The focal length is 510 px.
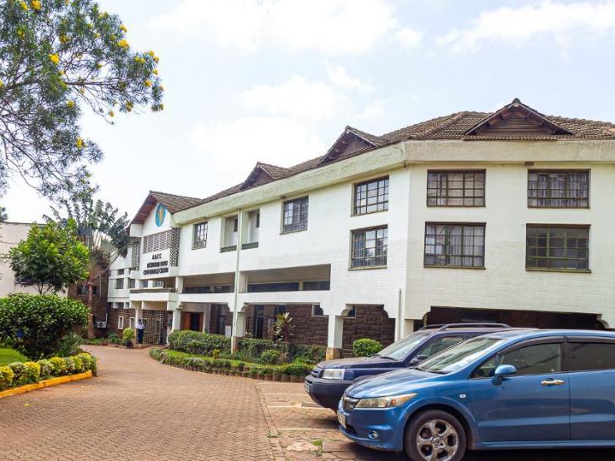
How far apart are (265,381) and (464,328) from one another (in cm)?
895

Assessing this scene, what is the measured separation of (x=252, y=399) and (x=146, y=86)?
790 cm

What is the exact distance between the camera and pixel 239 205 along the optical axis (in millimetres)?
24134

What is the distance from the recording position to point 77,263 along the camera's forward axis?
29702mm

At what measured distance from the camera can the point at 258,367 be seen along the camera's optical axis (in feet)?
59.0

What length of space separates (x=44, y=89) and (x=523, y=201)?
14.1 m

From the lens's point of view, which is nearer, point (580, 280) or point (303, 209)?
point (580, 280)

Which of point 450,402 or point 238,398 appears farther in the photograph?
point 238,398

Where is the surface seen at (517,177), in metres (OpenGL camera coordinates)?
(6.58, 1.61, -17.15)

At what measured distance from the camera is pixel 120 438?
7054 mm

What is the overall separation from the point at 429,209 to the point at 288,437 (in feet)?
35.3

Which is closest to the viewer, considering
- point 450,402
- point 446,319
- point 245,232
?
point 450,402

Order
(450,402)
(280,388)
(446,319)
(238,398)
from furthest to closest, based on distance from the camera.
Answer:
(446,319) → (280,388) → (238,398) → (450,402)

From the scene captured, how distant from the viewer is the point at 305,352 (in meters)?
19.0

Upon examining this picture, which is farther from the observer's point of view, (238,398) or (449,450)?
(238,398)

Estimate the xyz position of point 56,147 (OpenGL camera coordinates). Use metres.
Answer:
(-5.55, 1.81, -10.83)

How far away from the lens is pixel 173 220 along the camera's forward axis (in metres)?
28.8

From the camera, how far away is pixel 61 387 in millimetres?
11774

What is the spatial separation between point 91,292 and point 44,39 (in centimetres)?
3478

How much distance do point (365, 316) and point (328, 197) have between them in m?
4.88

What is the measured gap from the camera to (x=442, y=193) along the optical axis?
17.3 metres

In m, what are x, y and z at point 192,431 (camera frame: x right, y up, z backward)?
(-1.91, -3.31, -7.91)

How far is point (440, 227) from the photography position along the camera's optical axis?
17073 millimetres
